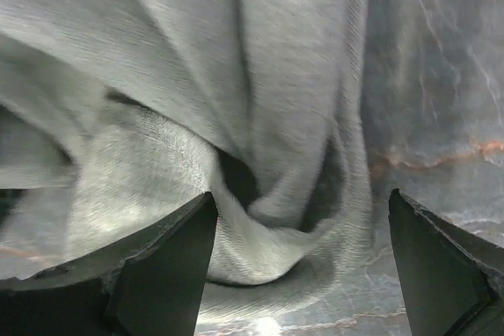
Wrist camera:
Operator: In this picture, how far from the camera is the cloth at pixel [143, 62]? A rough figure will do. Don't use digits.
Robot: Thirteen centimetres.
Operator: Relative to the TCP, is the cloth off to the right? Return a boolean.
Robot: False
